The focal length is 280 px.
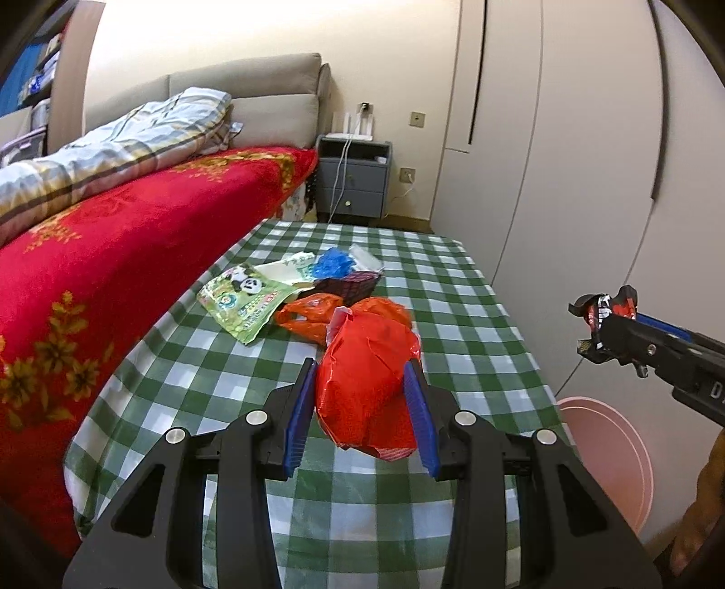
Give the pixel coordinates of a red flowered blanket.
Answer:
(113,272)

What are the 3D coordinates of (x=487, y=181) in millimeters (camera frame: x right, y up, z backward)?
(446, 408, -869)

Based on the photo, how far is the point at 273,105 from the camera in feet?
3.38

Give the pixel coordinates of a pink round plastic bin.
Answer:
(607,458)

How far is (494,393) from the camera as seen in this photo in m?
0.27

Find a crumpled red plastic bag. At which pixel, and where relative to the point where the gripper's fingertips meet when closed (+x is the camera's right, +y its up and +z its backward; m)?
(367, 381), offset (0.002, 0.001, 0.024)

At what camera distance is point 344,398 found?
0.328 ft

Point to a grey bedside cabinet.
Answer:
[354, 181]

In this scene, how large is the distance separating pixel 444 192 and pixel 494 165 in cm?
56.4

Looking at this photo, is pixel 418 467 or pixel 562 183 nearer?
pixel 418 467

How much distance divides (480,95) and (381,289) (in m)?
1.01

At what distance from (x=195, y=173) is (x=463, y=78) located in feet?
4.32

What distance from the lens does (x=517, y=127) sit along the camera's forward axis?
0.63m

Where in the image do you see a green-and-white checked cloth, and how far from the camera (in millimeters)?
(453, 345), 328 millimeters

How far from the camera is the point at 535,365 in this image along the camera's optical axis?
11.76 inches

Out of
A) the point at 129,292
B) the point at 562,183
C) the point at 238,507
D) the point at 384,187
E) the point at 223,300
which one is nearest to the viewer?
the point at 238,507

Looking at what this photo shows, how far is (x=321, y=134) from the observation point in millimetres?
1222

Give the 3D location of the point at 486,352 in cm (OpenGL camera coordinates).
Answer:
(15.7, -7.1, -32.3)

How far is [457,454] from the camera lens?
0.216 feet

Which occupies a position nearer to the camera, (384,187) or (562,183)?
(562,183)

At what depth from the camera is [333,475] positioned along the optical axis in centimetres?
18.1

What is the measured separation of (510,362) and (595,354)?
0.21 meters

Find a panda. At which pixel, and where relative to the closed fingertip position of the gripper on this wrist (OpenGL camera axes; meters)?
(240,299), offset (-0.159, 0.030, -0.210)
